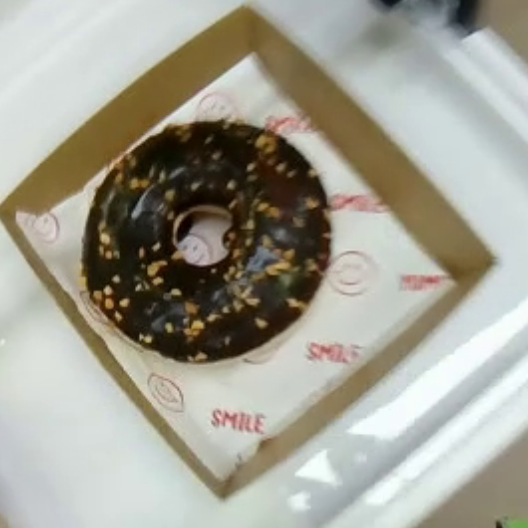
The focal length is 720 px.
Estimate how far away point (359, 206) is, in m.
0.279
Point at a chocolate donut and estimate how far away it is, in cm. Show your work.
Pixel: (192, 313)
Edge pixels: (84, 242), (329, 242)
Size in the image = 329 - 84 = 245 px
Actual size ≈ 8.8 cm
Distance = focal length * actual size / size in the image = 720 * 8.8 / 245 = 25.9 cm
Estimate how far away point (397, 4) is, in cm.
25.2
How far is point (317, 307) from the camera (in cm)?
27.6
